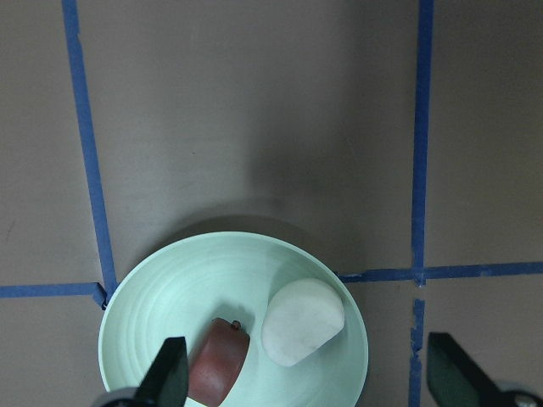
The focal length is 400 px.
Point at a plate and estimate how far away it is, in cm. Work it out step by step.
Position in the image: (225, 275)
Opposite edges: (103, 319), (361, 319)
Size in pixels = 361 − 103 = 258 px
Physical size ≈ 18.8 cm
Depth = focal length × physical size ÷ size in pixels = 400 × 18.8 ÷ 258 = 29.1 cm
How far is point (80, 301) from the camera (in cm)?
31.8
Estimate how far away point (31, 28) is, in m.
0.264
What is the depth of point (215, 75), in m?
0.272
